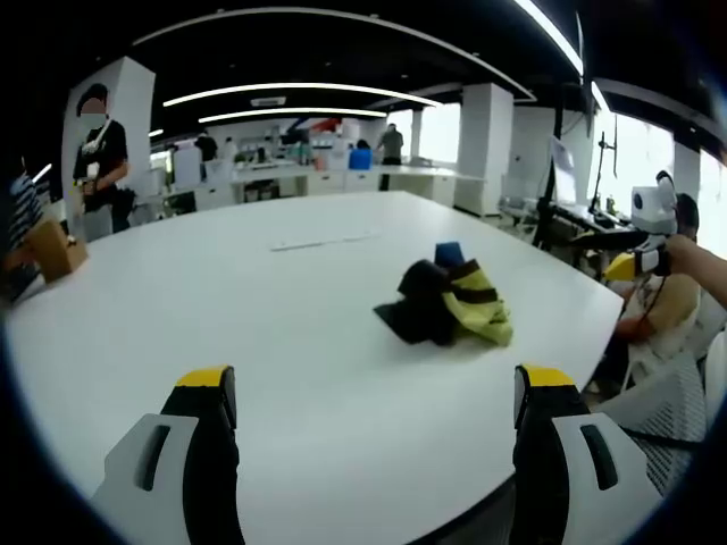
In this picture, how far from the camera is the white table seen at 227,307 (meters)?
0.335 m

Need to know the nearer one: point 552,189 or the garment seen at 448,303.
the garment seen at 448,303

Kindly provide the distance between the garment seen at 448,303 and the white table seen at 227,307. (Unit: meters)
0.331 m

